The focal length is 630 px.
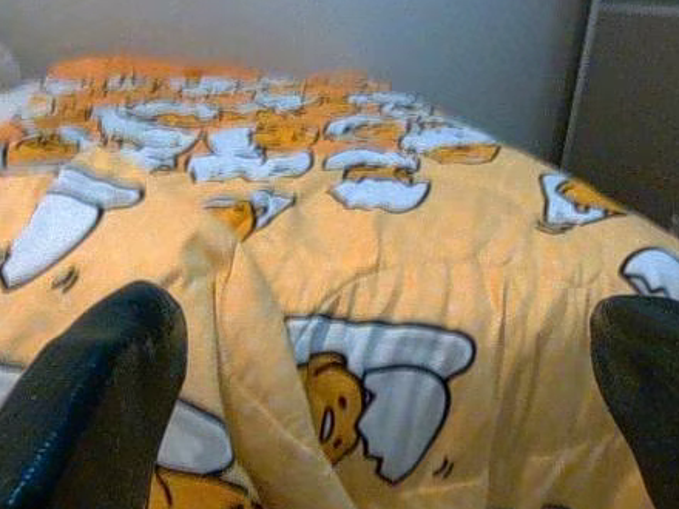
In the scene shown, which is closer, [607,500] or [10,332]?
[10,332]

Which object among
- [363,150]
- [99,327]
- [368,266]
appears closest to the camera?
[99,327]

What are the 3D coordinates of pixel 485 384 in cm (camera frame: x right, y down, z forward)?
(13.0, 11.6, 55.4)

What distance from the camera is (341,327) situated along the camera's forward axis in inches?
21.19

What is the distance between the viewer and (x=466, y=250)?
62.8cm

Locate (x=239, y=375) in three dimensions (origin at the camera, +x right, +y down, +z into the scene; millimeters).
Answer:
(-76, 93, 481)

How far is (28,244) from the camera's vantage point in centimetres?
54.2

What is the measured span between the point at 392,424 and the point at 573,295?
0.708 ft

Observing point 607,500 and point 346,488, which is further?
point 607,500

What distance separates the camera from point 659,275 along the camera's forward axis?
62.8 centimetres

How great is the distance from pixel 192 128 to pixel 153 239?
533 mm

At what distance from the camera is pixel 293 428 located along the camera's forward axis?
484 millimetres

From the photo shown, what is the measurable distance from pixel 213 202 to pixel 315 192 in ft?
0.398

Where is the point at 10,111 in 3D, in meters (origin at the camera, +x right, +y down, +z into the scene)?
(-0.616, -0.267, 1.172)

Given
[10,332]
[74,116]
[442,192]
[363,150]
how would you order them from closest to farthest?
1. [10,332]
2. [442,192]
3. [363,150]
4. [74,116]

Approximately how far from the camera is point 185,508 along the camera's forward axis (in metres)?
0.460

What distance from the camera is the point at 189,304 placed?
0.488 m

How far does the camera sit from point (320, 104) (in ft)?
4.007

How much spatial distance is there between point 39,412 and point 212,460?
0.420 m

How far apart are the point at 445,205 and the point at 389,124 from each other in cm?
39.4

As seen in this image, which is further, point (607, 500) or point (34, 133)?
point (34, 133)

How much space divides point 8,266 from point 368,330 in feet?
1.015

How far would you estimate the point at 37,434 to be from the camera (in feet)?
0.200
